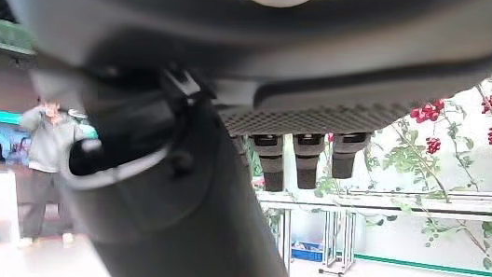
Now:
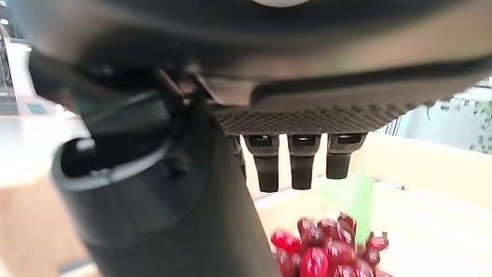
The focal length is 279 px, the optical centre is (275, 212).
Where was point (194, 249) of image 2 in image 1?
on the gripper
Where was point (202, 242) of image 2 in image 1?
on the gripper
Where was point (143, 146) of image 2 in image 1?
on the gripper
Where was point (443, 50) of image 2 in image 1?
on the gripper
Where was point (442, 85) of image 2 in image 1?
on the gripper
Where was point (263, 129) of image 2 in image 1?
on the gripper
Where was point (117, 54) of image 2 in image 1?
on the gripper
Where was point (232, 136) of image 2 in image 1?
on the gripper
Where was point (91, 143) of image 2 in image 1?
on the gripper
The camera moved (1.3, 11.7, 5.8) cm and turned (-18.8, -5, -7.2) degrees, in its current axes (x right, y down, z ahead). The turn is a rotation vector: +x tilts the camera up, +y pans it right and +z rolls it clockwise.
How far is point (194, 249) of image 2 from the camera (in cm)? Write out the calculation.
In image 1: it moves with the camera, so can't triangulate
Estimated depth ≈ 5.7 cm
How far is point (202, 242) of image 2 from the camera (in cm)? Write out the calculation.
In image 1: it moves with the camera, so can't triangulate
Estimated depth ≈ 5.7 cm
